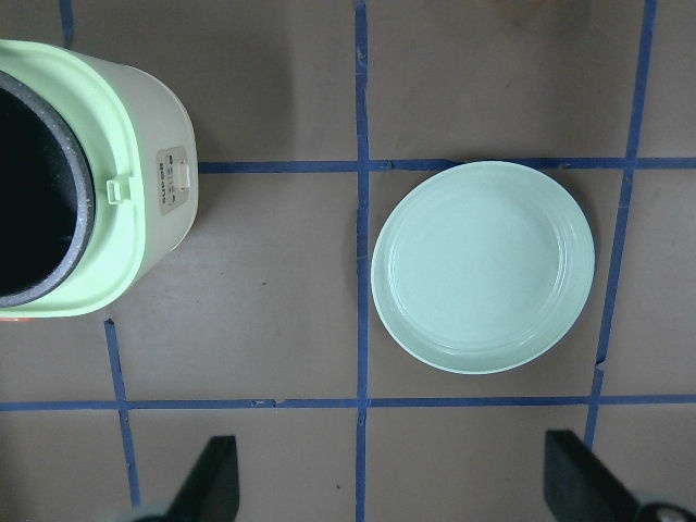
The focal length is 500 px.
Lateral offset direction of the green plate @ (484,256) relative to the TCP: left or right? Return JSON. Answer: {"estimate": "right"}
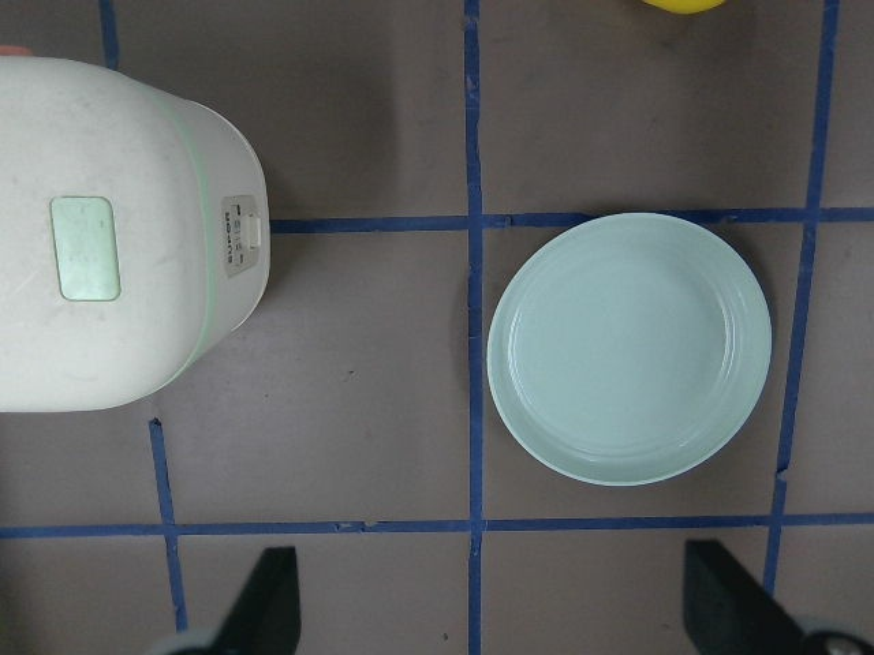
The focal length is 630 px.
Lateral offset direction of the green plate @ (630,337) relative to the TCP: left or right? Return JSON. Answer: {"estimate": "right"}
